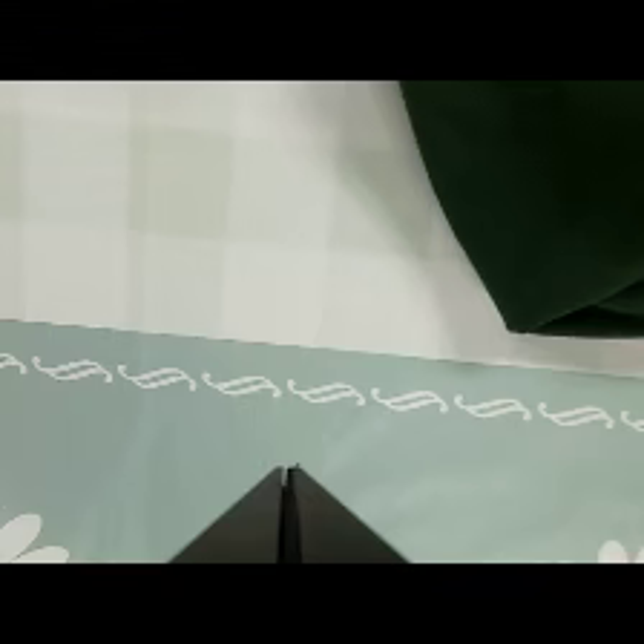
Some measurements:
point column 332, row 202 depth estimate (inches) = 10.3
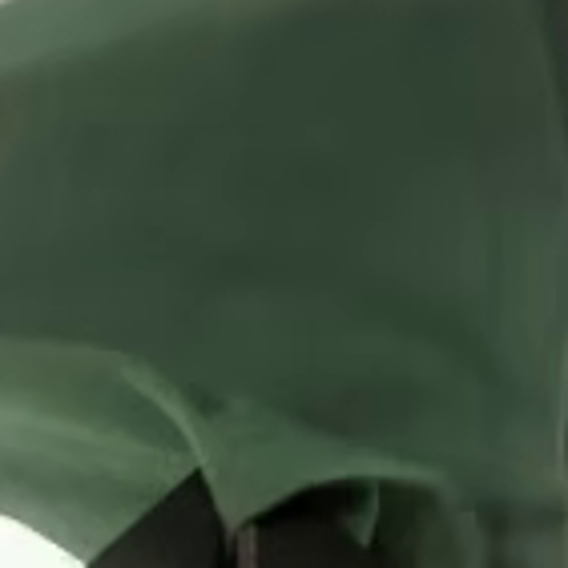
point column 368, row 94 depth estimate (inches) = 9.0
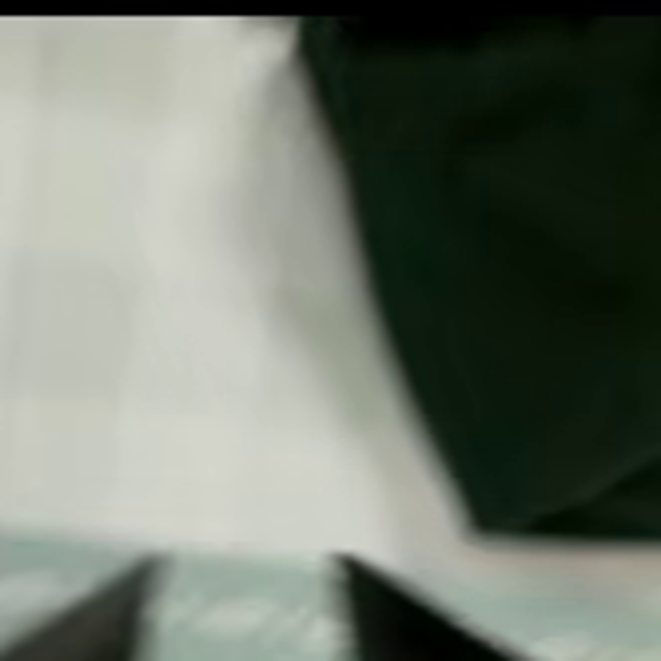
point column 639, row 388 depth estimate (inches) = 11.9
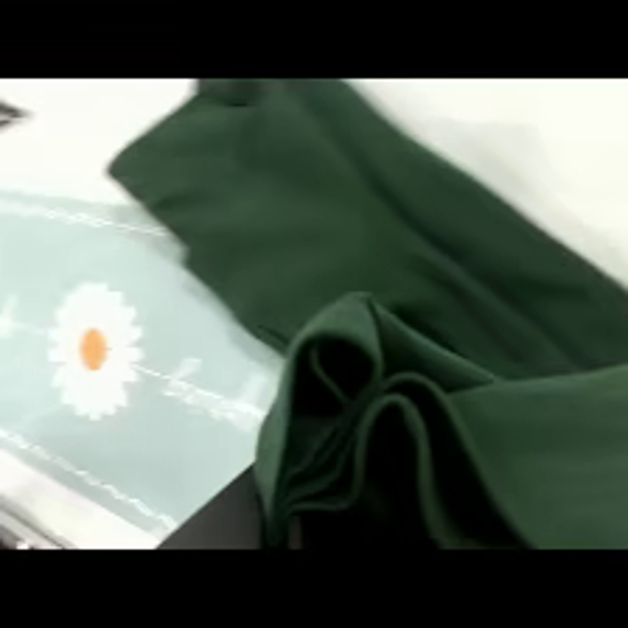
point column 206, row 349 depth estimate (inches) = 20.0
